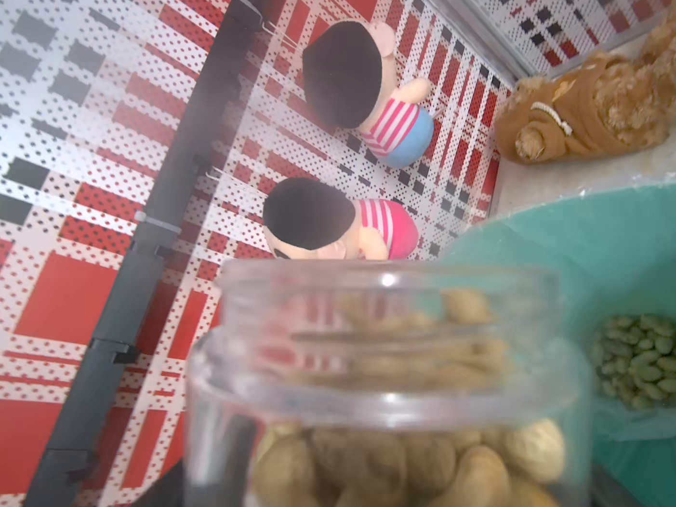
Prompt: So how much further back is the point at (x=280, y=23) than the point at (x=35, y=218), then? No need to be exact.
Response: 11 cm

Prompt: distance from the point at (x=129, y=224) to the point at (x=280, y=23)? No need to be exact.
Response: 29 cm

Prompt: How far away does the point at (x=266, y=164) sit from the point where this was shot? No need to be exact.
Response: 42 cm

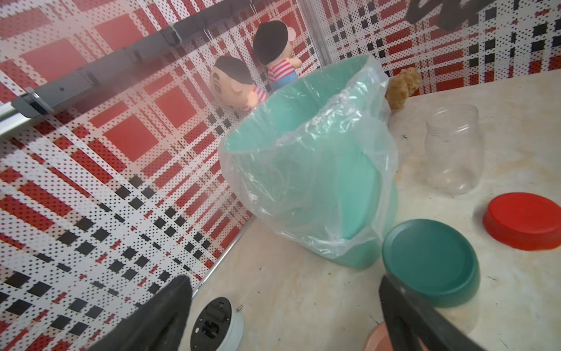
Prompt: So how much further back is the point at (x=310, y=83) than the point at (x=408, y=262), then? No need to be exact.
Response: 16 cm

Prompt: distance from the point at (x=295, y=89) to the point at (x=310, y=83)? No need to be exact.
Response: 3 cm

Prompt: How far away does the point at (x=164, y=331) sit from the point where this was shot? No need to be exact.
Response: 7 cm

